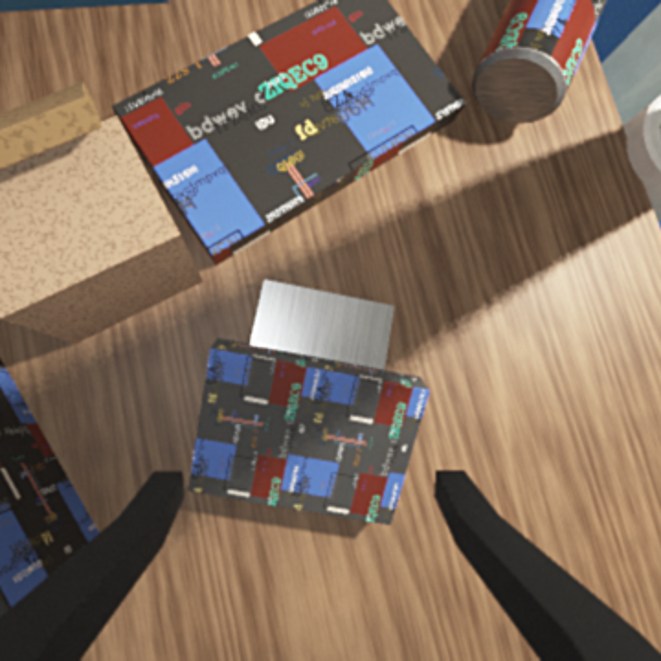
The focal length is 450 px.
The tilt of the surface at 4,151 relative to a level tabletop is 43°.
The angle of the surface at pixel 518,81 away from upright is 0°.
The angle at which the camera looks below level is 78°.
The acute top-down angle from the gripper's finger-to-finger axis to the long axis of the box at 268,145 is 34°.
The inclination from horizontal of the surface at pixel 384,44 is 0°.
